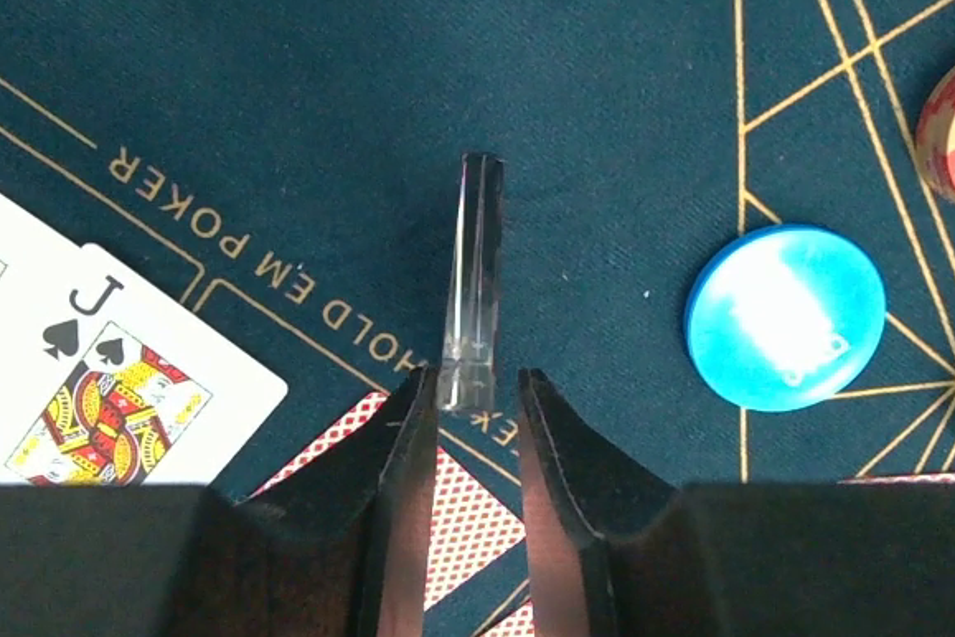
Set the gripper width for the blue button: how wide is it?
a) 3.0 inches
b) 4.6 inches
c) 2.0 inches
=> c) 2.0 inches
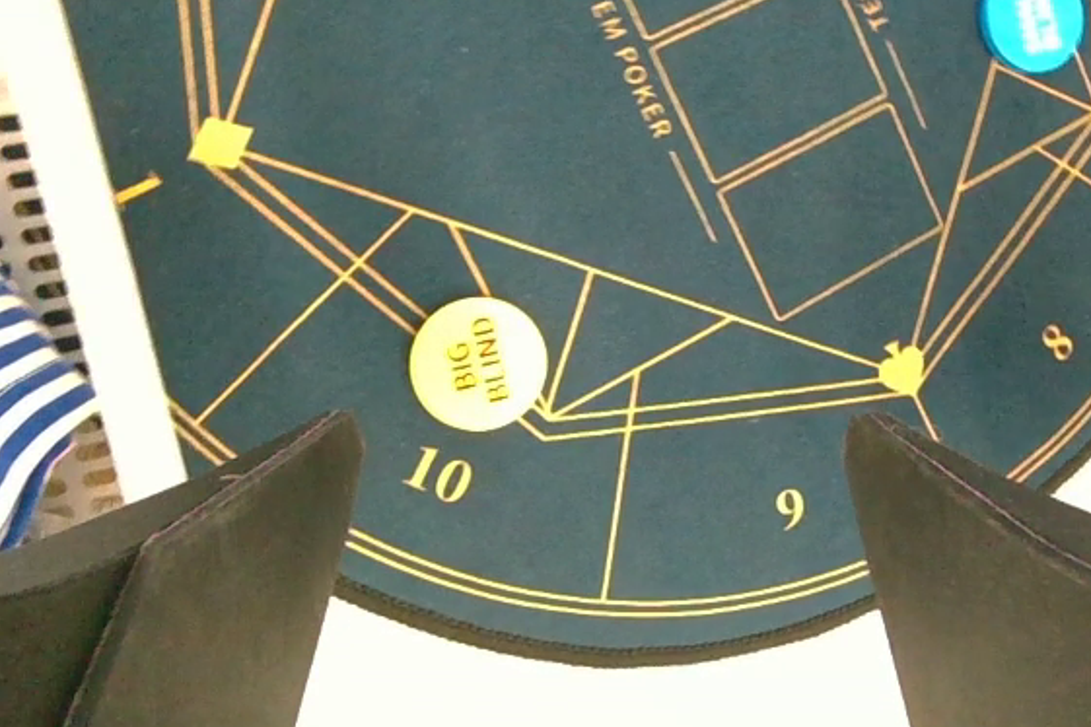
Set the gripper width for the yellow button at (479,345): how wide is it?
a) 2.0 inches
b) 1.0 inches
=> a) 2.0 inches
